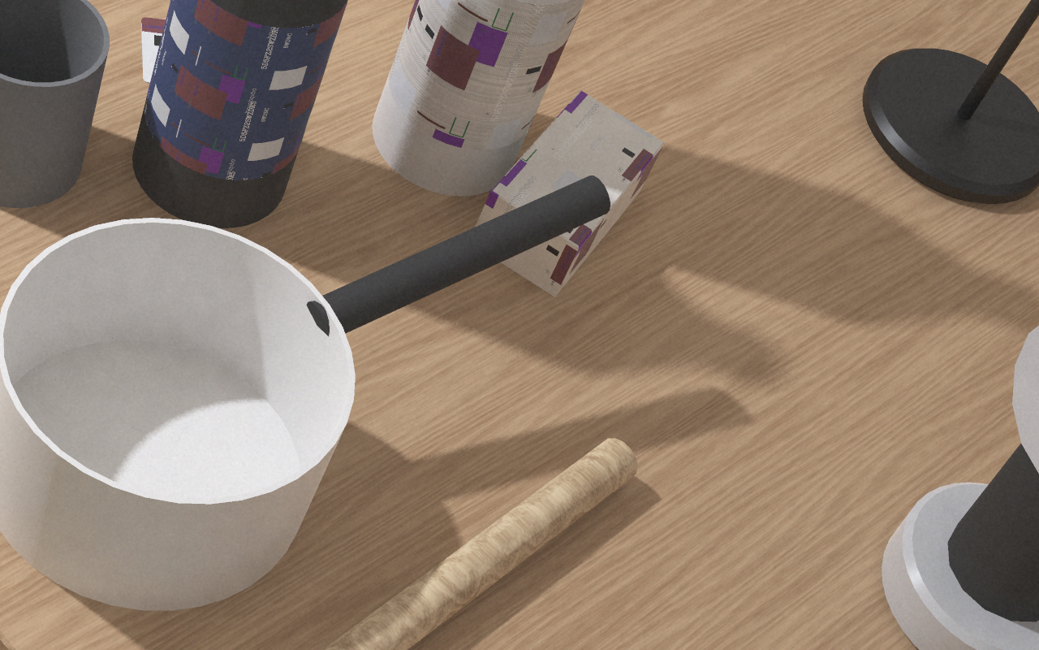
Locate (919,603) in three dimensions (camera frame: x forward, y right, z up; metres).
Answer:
(1.188, 0.211, -0.147)

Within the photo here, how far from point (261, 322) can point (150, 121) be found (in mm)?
147

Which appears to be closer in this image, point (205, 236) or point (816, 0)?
point (205, 236)

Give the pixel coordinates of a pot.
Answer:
[195,395]

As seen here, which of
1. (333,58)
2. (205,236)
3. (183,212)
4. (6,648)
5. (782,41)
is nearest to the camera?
(6,648)

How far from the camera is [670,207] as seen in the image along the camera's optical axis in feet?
4.476

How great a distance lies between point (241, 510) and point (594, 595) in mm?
222

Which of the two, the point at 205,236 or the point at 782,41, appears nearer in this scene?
the point at 205,236

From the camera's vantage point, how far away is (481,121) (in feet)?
4.163

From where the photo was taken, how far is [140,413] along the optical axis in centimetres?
114.5

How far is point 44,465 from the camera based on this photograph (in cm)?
101.6

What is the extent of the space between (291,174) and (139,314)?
167mm

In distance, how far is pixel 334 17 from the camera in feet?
3.778

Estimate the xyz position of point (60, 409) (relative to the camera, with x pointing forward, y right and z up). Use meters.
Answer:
(1.131, -0.231, -0.042)

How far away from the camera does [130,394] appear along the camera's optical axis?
115.0cm

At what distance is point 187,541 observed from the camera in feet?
3.390

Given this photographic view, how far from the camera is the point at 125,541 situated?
103.1 centimetres

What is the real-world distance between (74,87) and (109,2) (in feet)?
0.625
